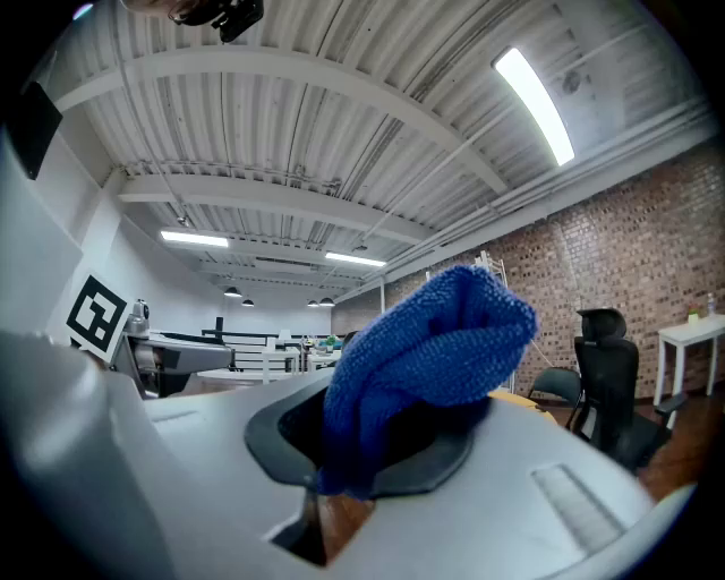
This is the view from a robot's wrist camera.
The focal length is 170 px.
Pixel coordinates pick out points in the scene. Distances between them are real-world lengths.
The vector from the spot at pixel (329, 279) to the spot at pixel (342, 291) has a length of 0.7 meters.
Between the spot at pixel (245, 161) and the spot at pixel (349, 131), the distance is 1.2 meters.
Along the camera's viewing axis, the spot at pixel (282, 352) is 2.3 meters out.
